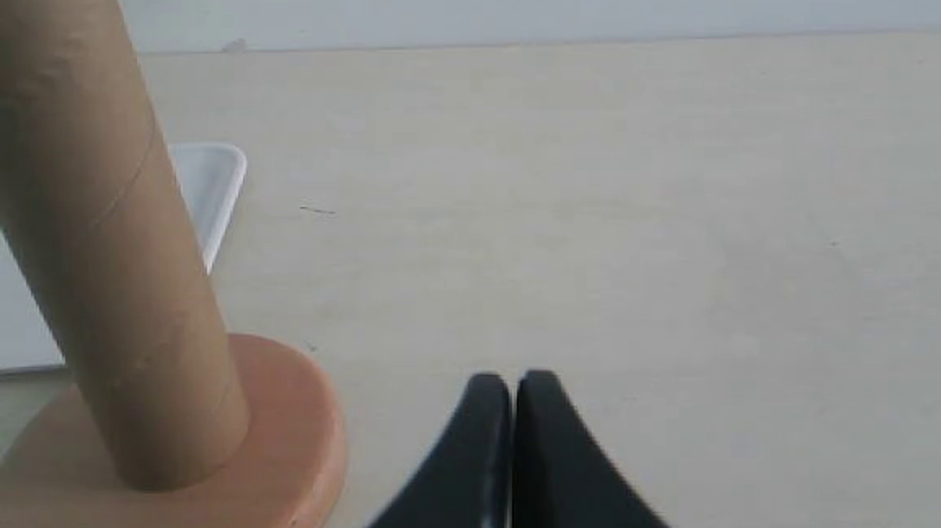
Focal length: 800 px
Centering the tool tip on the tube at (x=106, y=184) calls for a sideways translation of 11.5 cm left.
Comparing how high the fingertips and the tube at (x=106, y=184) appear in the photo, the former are lower.
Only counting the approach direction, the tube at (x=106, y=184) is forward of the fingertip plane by 11.7 cm.
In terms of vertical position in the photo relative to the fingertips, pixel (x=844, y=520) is further down.
